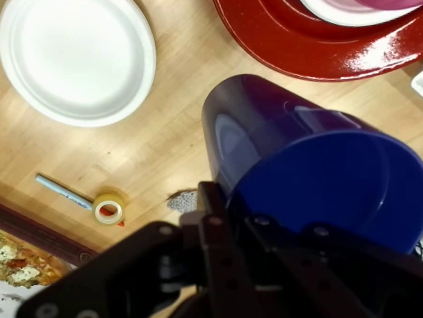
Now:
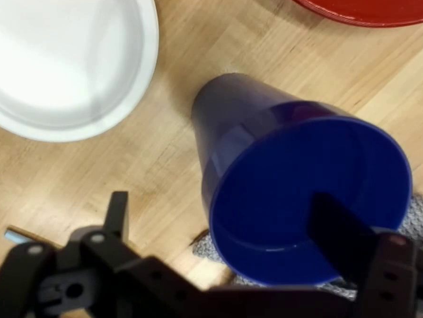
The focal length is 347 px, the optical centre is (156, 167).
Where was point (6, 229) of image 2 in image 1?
[37, 174]
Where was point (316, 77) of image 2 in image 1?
hidden
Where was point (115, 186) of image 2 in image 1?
[116, 156]
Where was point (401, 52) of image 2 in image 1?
[333, 92]
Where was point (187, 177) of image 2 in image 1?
[168, 156]
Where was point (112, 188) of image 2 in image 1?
[114, 157]
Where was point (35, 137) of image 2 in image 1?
[62, 122]
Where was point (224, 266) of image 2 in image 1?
hidden
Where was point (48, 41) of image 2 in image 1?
[76, 59]
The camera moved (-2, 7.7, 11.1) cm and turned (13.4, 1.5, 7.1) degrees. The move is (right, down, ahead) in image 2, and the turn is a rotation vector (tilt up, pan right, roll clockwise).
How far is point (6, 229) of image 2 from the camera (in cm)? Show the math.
Same point in image 1: (37, 174)
Lens distortion: small
Without the rotation = (37, 174) rotated by (-13.4, -1.5, -7.1) degrees = (29, 274)
Shift in y = 274 - 229 = 45 px
Pixels from centre = 274 - 167 = 107 px
Depth = (focal length * move down - pixels from centre * move ahead) / shift = (347 * 7.7 - 107 * 11.1) / 45 = (2671.9 - 1187.7) / 45 = 1484.2 / 45 = 33.0 cm
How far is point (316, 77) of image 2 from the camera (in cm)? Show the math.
Same point in image 1: hidden, so can't triangulate
Depth by eye ≈ 27.8 cm
